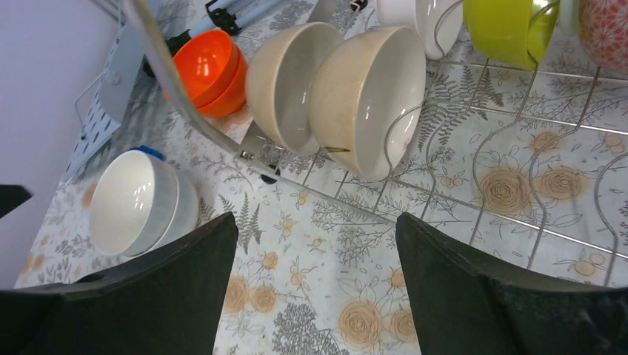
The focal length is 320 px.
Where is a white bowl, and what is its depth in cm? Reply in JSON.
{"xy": [134, 201], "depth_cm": 39.5}
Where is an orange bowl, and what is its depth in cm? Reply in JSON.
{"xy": [206, 58], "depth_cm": 42.7}
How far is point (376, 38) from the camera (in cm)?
20.6
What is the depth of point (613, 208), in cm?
23.9
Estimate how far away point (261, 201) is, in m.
0.382
